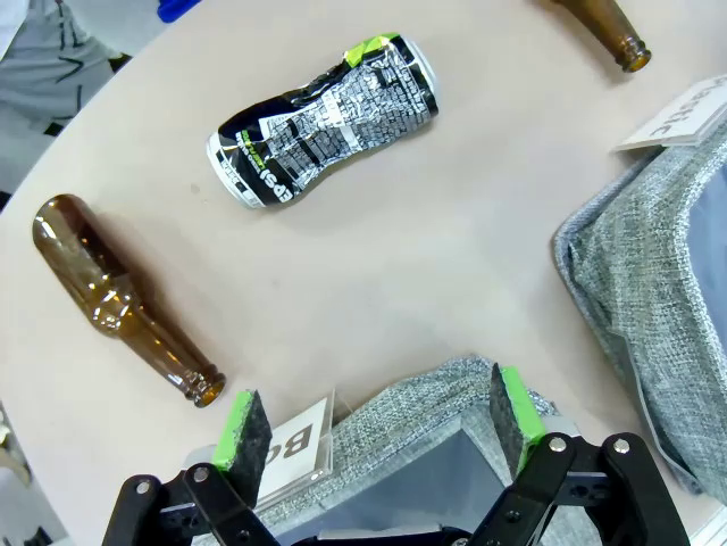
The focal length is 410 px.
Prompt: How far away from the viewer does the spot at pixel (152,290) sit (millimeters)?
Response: 267

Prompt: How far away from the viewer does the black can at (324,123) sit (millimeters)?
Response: 214

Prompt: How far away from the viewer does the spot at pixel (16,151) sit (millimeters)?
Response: 774

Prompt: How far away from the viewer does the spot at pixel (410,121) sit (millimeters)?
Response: 223

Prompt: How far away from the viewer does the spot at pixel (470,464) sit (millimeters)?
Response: 220

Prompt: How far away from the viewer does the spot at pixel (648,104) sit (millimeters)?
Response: 227

